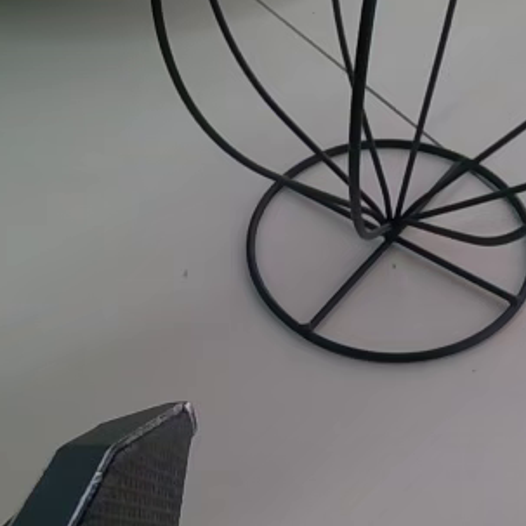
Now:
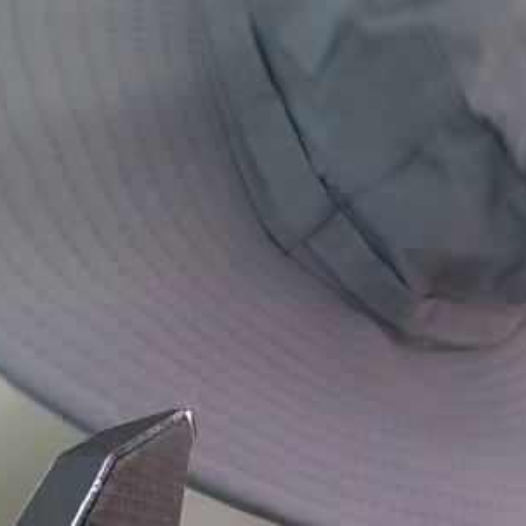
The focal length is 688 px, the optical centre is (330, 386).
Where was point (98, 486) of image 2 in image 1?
on the gripper
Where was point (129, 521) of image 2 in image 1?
on the gripper
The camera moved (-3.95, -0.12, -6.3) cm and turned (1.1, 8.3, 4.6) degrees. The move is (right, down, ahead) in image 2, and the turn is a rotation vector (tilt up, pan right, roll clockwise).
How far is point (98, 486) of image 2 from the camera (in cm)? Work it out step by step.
Match in image 1: it moves with the camera, so can't triangulate
Depth by eye ≈ 7.1 cm
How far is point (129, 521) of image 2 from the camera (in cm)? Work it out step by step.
Match in image 1: it moves with the camera, so can't triangulate
Depth by eye ≈ 7.6 cm
